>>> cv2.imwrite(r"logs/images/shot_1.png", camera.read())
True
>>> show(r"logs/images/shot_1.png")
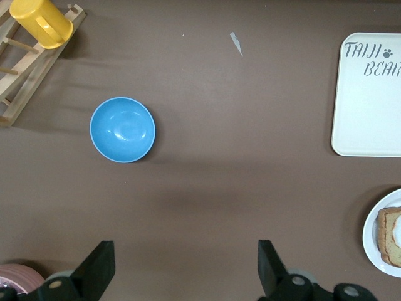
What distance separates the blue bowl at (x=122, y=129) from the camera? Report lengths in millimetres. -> 534mm
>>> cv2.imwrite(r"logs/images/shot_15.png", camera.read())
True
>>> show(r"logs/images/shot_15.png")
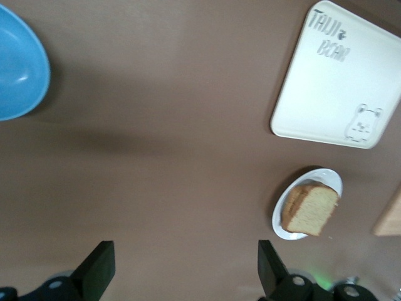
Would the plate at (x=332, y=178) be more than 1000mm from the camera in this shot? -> No
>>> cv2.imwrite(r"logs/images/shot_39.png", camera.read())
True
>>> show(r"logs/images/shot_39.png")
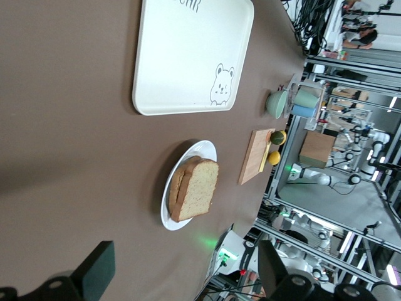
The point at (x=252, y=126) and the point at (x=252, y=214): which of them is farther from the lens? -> The point at (x=252, y=214)
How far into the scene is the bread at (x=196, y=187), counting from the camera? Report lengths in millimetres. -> 529mm
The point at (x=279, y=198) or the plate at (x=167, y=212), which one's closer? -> The plate at (x=167, y=212)
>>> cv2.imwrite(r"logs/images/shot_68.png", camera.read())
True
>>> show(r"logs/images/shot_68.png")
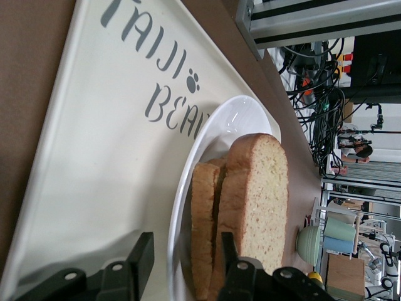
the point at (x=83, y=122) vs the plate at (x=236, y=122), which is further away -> The plate at (x=236, y=122)
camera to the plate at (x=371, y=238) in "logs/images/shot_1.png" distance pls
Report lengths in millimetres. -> 563mm
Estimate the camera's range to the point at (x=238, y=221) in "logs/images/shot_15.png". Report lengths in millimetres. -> 602mm
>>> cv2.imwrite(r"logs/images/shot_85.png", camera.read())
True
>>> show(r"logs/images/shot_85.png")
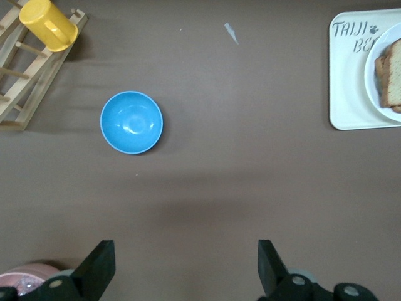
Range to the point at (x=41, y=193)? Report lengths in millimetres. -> 589mm
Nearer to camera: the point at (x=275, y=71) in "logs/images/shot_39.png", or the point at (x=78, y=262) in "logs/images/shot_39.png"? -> The point at (x=78, y=262) in "logs/images/shot_39.png"
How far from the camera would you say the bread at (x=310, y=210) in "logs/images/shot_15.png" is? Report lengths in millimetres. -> 598mm
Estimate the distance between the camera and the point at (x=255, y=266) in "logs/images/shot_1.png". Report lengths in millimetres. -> 591mm
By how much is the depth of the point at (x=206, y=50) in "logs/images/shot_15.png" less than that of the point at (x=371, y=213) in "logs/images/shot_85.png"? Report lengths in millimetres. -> 201mm
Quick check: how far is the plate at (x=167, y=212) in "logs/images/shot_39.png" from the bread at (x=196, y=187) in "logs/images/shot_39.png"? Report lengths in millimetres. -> 86mm
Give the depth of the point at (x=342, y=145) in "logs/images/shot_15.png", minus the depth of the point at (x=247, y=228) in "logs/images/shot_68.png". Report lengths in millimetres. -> 469mm
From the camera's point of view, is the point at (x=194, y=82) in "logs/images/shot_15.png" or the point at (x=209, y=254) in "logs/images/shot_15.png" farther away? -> The point at (x=209, y=254) in "logs/images/shot_15.png"
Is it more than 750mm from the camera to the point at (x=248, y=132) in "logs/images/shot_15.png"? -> No
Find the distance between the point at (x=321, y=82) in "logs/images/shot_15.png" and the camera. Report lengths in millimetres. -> 518mm
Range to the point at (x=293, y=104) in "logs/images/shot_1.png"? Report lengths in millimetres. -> 538mm
